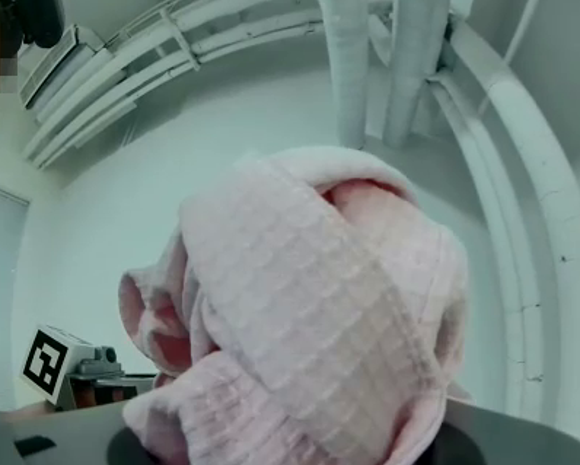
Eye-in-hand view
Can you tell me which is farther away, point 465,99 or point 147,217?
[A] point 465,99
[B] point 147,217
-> [B]
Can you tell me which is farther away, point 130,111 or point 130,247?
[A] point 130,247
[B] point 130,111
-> [B]
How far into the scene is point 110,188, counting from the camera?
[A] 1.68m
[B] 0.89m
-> [A]
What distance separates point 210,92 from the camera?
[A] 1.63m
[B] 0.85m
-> [A]
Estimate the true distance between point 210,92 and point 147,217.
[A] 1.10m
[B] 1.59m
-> [A]
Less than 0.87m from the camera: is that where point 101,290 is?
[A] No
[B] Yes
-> [A]
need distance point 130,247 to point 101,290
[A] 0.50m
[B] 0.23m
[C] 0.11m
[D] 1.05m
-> [A]
